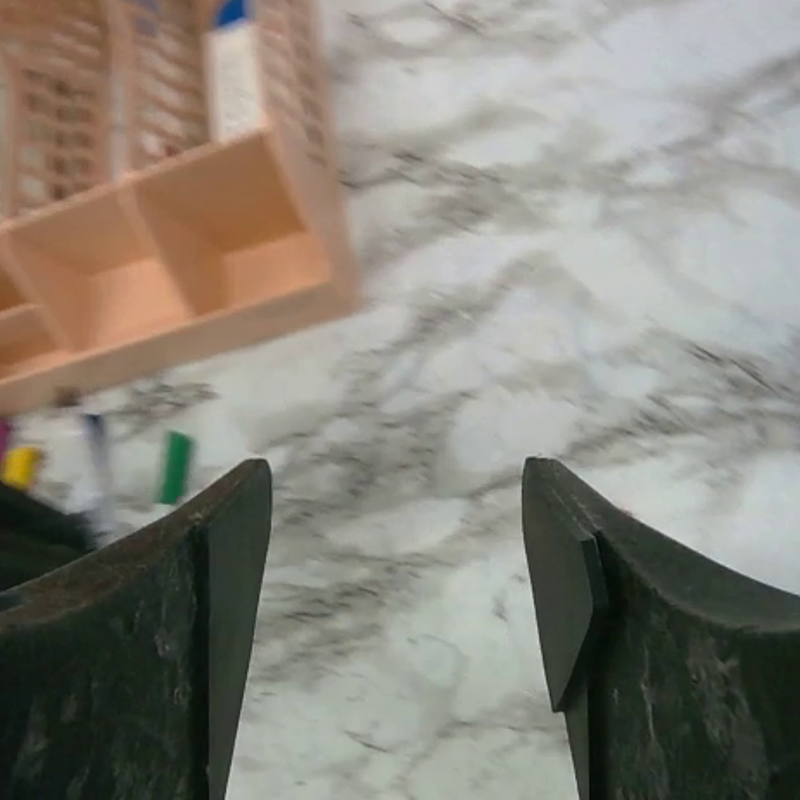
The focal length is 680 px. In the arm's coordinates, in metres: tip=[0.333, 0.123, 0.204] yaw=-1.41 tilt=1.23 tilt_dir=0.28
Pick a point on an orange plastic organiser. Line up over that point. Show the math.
Orange plastic organiser: pixel (69, 239)
Going straight down, the gripper lands at: (539, 550)
Offset right in the image ≈ -0.236 m
Offset up in the image ≈ 0.171 m
Image right, in the arm's axes = (cos(yaw), sin(yaw)) = (cos(-1.41), sin(-1.41)) = (0.160, -0.987)
Image up, in the arm's axes = (-sin(yaw), cos(yaw)) = (0.987, 0.160)
Move = offset right × image right + offset up × image up = -0.236 × (0.160, -0.987) + 0.171 × (0.987, 0.160) = (0.131, 0.260) m
Target = tip + move = (0.333, 0.123) + (0.131, 0.260) = (0.464, 0.383) m
Distance to move = √(0.131² + 0.260²) = 0.291 m
Already lined up (within 0.02 m)? 0.291 ≥ 0.02, so no
